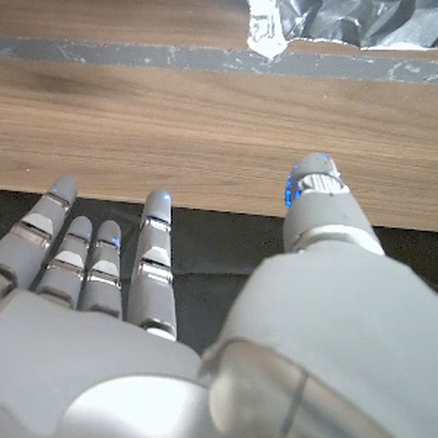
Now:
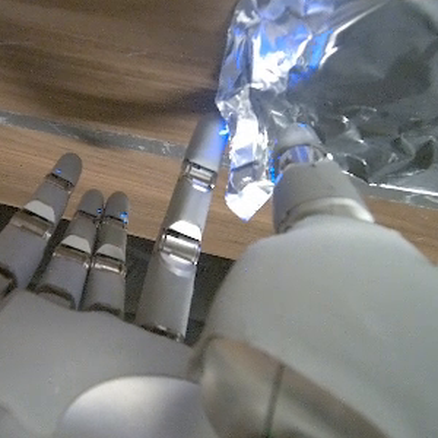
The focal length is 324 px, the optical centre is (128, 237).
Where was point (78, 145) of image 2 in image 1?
[84, 72]
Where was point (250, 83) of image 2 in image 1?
out of view
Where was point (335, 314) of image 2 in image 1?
moved
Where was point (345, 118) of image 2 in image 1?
out of view
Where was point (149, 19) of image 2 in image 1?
out of view
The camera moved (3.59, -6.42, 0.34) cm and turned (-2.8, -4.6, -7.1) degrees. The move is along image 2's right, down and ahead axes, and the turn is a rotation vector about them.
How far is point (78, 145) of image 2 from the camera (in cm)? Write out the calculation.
In image 1: (84, 72)
Lens distortion: small, but non-square pixels can throw off triangulation
Depth ≈ 22.9 cm
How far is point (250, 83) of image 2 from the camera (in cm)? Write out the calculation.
In image 1: out of view, so can't triangulate
Depth ≈ 11.9 cm
